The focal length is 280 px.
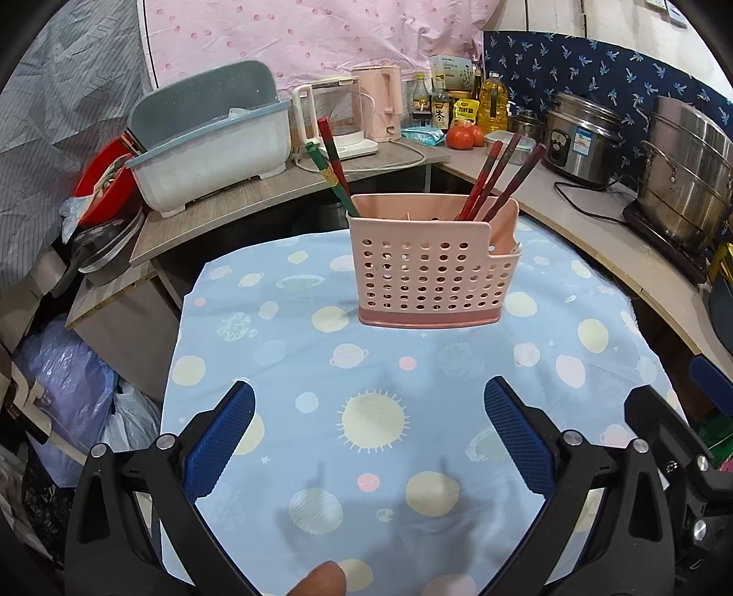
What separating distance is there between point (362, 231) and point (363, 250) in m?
0.022

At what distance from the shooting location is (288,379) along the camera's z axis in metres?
0.299

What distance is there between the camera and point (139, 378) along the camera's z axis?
0.656 metres

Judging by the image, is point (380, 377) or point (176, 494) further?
point (380, 377)

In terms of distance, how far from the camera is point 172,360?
0.313 meters

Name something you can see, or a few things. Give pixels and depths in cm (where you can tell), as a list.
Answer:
- pink holder (430, 270): 28.5 cm
- cloth (284, 366): 31.1 cm
- rice cooker (579, 142): 51.8 cm
- dish rack (215, 146): 47.6 cm
- kettle (339, 121)

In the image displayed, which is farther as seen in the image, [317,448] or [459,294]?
[459,294]

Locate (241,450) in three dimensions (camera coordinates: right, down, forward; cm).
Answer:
(-12.9, 15.6, 23.7)

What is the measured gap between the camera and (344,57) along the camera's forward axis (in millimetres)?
678

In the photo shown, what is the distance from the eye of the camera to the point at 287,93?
68.0 centimetres

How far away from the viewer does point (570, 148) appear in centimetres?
55.1

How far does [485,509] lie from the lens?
0.182m

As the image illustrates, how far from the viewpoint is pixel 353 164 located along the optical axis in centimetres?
62.1

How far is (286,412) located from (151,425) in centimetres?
80.6

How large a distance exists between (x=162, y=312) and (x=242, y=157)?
0.432m

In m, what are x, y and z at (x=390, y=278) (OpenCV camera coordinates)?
(0.025, -0.021, 0.300)

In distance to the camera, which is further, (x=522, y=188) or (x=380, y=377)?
(x=522, y=188)

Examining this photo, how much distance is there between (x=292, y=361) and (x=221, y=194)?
19.23 inches
